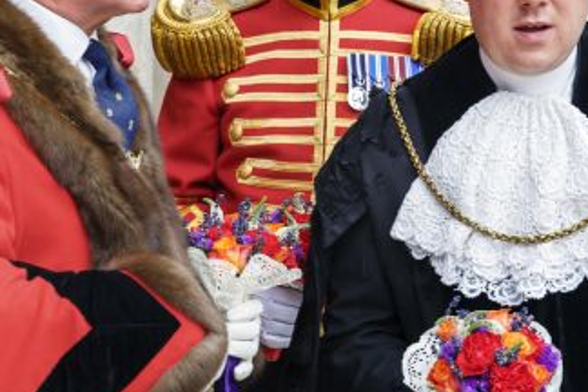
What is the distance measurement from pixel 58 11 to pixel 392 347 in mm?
815

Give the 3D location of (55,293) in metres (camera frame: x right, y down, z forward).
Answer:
(-0.35, 0.14, 2.53)

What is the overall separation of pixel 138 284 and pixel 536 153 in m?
0.83

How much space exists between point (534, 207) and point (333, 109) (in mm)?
962

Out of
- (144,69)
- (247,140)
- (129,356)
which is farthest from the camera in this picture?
(144,69)

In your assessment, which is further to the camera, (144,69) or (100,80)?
(144,69)

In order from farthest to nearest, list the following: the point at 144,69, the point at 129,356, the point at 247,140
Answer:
the point at 144,69
the point at 247,140
the point at 129,356

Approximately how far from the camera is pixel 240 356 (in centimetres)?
308

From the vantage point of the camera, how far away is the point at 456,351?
8.75 feet

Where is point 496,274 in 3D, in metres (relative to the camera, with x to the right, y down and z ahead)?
(0.35, 0.14, 3.00)

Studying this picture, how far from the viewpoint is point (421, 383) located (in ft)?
9.06

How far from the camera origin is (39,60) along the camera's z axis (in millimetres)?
2740

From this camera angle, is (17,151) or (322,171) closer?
(17,151)

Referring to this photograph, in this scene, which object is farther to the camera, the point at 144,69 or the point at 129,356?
the point at 144,69

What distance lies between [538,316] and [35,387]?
0.95 m

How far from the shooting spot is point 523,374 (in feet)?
8.53

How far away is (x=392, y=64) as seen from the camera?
401cm

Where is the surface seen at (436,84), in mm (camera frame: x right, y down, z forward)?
(264, -207, 3224)

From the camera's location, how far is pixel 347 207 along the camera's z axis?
312 centimetres

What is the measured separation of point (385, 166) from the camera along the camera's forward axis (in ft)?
10.4

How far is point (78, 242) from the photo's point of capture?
2.73 m

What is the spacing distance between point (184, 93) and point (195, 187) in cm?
22

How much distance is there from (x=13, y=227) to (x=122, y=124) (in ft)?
1.52
